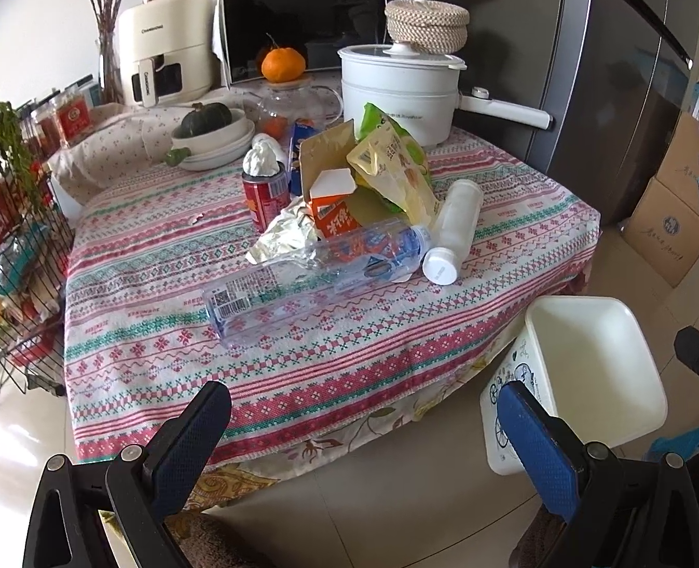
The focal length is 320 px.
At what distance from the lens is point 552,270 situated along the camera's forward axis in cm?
33.0

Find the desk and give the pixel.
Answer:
(179, 356)

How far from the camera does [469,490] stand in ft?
1.371

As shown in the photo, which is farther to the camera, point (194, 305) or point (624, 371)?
point (624, 371)

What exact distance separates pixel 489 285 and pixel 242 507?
1.601 feet

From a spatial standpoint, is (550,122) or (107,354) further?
(550,122)

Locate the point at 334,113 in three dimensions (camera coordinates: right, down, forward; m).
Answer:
(-0.032, -0.329, 0.556)

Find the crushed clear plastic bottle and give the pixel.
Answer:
(312,275)

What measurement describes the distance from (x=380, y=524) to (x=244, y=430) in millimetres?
331

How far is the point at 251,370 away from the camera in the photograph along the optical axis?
0.823 feet

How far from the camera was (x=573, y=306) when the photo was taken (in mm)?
369

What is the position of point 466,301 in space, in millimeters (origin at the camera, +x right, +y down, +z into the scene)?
(117, 17, 305)

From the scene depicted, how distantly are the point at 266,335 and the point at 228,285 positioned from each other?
67mm

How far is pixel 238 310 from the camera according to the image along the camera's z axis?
0.230 metres

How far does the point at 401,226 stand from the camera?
0.299 m

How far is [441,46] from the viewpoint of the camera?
0.445m

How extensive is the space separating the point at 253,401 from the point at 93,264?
1.066 feet

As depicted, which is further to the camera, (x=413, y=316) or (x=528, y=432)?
(x=413, y=316)

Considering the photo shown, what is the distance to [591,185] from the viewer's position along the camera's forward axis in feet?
2.148
